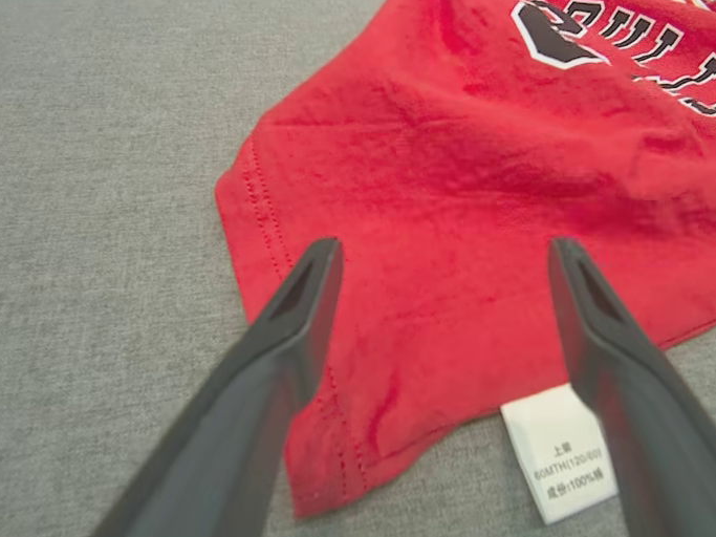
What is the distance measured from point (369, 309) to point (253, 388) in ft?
0.275

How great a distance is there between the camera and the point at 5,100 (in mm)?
241

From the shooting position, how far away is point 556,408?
0.144 meters

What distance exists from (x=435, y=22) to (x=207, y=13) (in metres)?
0.164

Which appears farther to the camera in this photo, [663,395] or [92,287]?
[92,287]

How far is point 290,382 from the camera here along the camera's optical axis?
0.271ft

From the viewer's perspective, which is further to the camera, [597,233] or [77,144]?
[77,144]

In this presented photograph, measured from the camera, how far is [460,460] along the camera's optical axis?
0.142 meters

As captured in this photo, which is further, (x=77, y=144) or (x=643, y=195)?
(x=77, y=144)

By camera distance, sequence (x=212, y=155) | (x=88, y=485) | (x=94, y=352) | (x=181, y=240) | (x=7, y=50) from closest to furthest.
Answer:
(x=88, y=485) → (x=94, y=352) → (x=181, y=240) → (x=212, y=155) → (x=7, y=50)

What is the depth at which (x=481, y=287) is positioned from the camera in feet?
0.554

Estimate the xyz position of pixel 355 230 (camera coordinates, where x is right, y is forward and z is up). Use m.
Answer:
(-0.001, 0.181, 0.014)

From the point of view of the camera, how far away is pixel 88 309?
170mm

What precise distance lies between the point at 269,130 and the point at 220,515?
0.153 meters

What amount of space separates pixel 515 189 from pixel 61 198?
0.552 feet

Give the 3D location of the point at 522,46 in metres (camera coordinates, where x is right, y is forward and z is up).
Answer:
(0.068, 0.198, 0.093)

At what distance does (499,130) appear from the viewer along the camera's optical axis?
7.16 inches

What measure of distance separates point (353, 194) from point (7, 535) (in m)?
0.134

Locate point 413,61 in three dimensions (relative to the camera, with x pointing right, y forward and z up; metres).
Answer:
(0.022, 0.197, 0.083)

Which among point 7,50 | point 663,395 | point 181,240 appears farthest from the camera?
point 7,50

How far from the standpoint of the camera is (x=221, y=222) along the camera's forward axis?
18.5 centimetres

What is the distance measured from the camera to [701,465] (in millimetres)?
58

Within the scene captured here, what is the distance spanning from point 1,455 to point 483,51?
208mm
